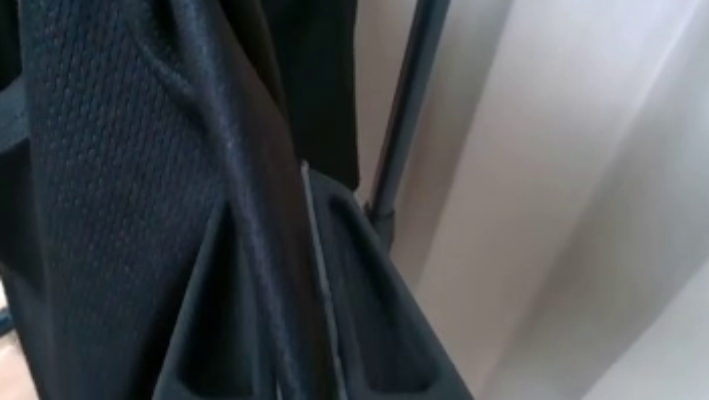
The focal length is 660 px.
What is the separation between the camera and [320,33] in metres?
0.67

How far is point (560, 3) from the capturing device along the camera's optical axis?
597mm

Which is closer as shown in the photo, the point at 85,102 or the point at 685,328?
the point at 85,102

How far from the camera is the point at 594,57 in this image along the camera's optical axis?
0.61 m

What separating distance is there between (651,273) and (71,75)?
66.5 centimetres

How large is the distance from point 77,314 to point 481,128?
2.037ft

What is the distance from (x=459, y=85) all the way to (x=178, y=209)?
0.61 meters

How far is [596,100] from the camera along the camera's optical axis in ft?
2.08

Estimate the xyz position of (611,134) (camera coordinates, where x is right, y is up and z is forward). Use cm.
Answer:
(22.9, 5.9, 64.5)

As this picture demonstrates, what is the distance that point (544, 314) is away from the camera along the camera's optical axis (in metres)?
0.80

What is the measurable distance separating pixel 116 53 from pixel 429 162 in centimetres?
68.0

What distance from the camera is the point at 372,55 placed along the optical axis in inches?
30.05

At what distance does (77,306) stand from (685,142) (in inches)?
23.26

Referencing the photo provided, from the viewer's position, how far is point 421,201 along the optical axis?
0.82 metres

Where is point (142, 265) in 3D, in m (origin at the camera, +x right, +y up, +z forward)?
(-0.041, -0.013, 0.121)

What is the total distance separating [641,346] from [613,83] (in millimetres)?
280

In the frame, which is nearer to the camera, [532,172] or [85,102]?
[85,102]

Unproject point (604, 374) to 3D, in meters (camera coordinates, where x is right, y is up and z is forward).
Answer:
(0.271, -0.193, 0.771)

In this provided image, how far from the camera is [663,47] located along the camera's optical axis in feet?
1.91

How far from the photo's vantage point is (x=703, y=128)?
0.59 m
